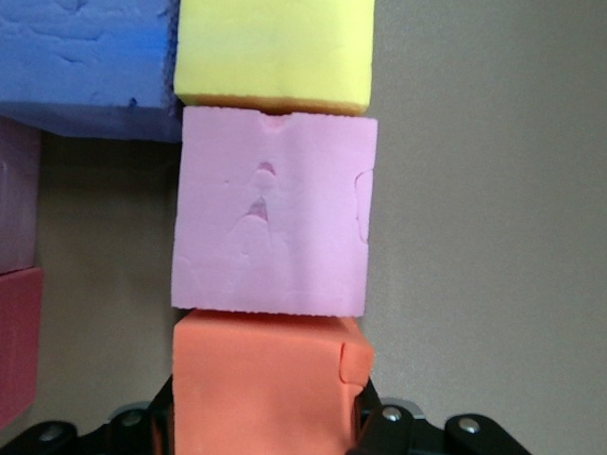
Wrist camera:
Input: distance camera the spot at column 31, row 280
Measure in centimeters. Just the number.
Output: 17.1
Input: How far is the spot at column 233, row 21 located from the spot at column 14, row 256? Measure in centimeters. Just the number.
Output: 12.8
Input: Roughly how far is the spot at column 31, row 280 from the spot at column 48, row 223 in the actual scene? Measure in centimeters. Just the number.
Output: 2.5
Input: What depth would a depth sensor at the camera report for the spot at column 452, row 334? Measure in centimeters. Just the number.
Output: 19.0
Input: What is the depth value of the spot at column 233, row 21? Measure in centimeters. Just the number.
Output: 12.2
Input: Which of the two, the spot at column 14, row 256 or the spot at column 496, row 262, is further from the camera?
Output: spot at column 496, row 262
